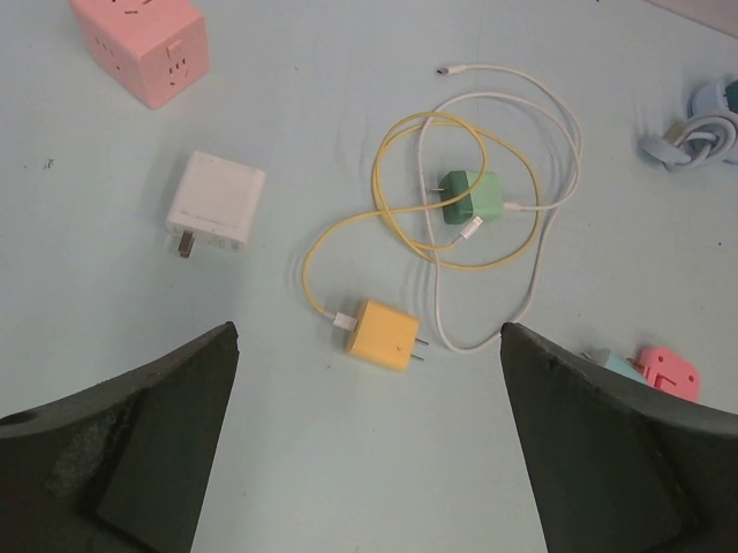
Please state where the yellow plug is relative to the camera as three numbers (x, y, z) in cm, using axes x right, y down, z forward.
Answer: (0.7, 4.1, 31.6)
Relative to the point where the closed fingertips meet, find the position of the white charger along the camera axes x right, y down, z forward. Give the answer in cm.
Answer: (-10.2, -7.7, 15.6)
